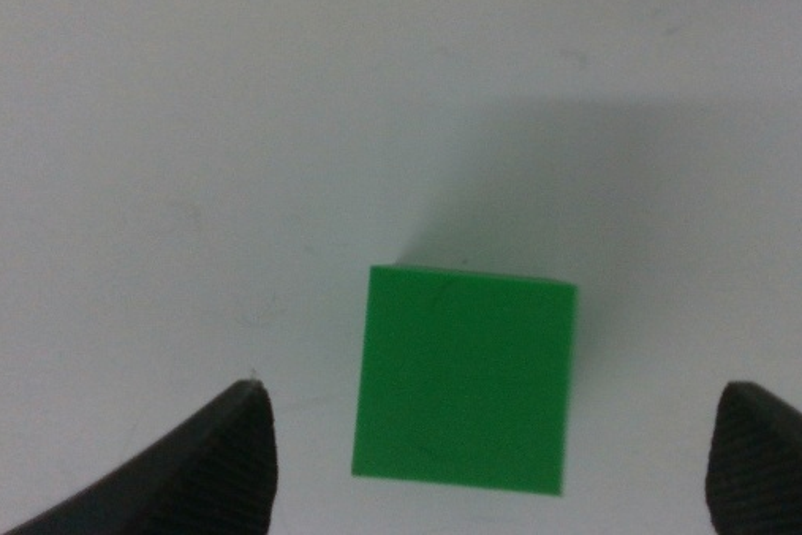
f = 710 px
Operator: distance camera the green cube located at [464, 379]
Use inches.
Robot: 6.5 inches
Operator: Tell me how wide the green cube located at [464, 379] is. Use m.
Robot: 0.049 metres
